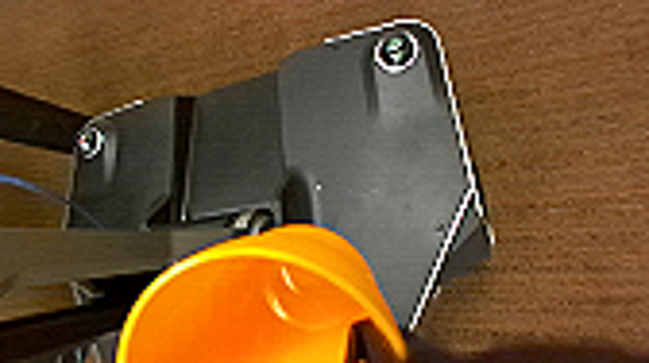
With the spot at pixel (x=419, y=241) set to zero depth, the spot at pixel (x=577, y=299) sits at 0.167 m.
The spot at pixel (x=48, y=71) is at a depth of 1.011 m.
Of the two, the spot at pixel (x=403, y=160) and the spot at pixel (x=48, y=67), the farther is the spot at pixel (x=48, y=67).
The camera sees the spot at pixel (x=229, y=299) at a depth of 0.150 m.
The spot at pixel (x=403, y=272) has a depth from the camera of 0.390 m.
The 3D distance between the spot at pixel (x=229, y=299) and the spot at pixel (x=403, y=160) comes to 0.320 m.
